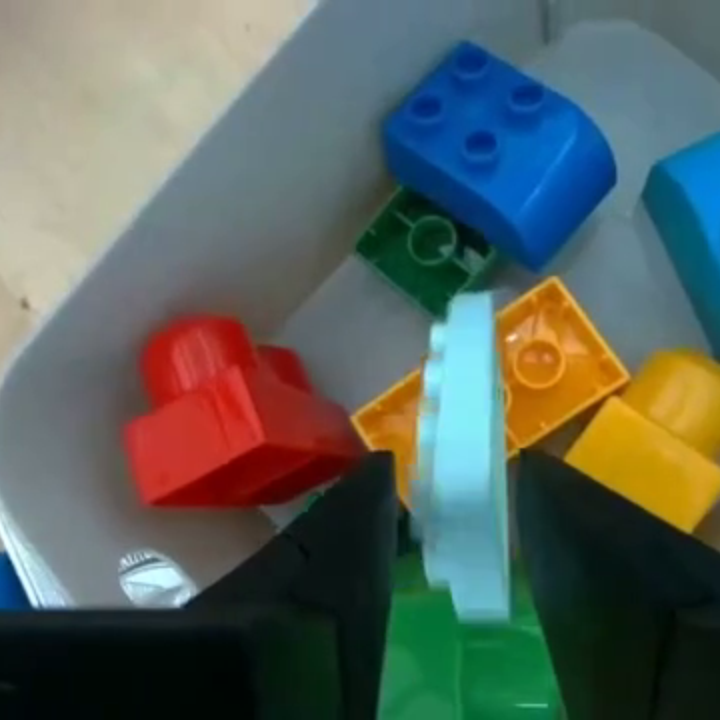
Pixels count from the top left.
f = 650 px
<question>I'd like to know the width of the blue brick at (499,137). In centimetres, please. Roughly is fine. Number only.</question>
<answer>4</answer>
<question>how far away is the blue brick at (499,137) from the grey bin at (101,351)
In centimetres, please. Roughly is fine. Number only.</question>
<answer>10</answer>
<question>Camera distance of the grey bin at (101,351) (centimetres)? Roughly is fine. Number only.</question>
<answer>14</answer>
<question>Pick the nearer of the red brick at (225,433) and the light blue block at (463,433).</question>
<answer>light blue block</answer>
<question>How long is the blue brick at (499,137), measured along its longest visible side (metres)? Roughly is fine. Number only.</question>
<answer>0.05</answer>
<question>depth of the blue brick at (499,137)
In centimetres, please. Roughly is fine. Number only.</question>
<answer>14</answer>
